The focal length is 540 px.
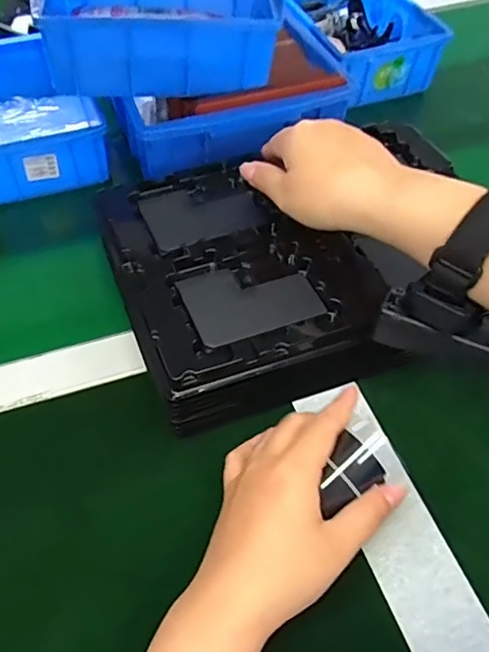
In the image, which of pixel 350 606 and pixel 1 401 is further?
pixel 1 401

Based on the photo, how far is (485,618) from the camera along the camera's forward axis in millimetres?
309

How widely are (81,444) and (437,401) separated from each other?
369mm

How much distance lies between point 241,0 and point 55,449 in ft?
1.58

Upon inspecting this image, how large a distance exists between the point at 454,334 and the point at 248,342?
0.403 ft

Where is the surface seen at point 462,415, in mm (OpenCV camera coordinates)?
(151, 64, 388)

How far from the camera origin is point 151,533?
564 mm

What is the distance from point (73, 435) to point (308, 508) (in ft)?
1.21

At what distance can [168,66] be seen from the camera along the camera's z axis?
47.5 cm

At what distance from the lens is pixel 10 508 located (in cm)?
50.4

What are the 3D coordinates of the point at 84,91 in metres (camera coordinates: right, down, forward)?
(-0.140, -0.202, 0.481)

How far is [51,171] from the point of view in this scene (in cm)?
52.0

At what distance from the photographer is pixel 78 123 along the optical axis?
0.61 meters

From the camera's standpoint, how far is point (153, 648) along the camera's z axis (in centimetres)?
25.2

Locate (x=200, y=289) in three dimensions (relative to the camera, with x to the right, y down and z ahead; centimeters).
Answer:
(-3.2, -2.6, 39.2)

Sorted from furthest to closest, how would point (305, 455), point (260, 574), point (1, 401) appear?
1. point (1, 401)
2. point (305, 455)
3. point (260, 574)

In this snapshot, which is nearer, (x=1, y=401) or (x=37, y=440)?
(x=1, y=401)

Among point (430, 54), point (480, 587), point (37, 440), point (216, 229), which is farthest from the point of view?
point (430, 54)

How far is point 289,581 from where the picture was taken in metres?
0.26

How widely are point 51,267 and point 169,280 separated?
416mm

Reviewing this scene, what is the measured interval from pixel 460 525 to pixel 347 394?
0.365 feet

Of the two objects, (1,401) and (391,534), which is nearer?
(391,534)

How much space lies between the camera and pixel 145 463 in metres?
0.59
